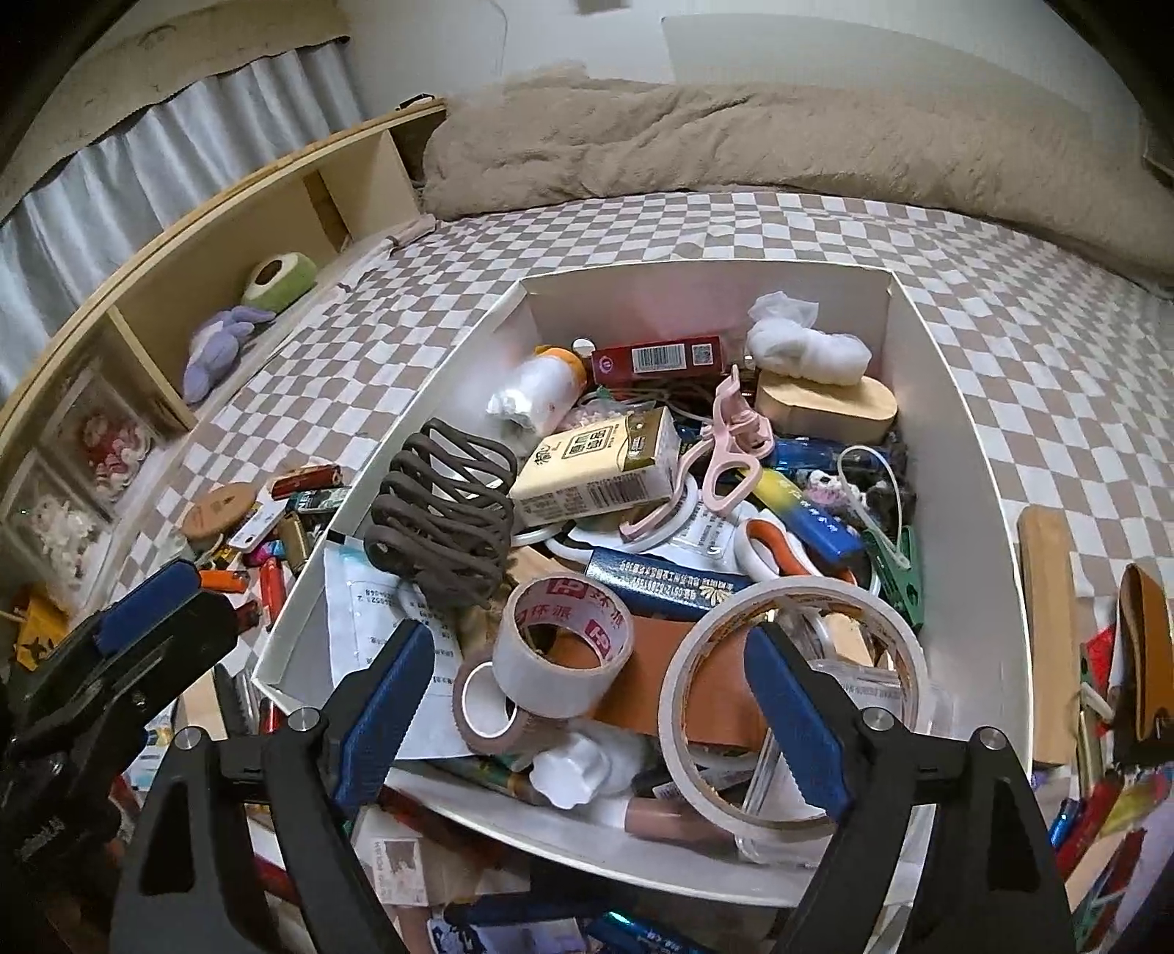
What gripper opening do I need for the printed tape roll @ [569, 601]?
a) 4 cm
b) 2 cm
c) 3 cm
a

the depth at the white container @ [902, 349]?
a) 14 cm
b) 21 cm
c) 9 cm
b

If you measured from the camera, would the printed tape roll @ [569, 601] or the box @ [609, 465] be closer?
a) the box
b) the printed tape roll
b

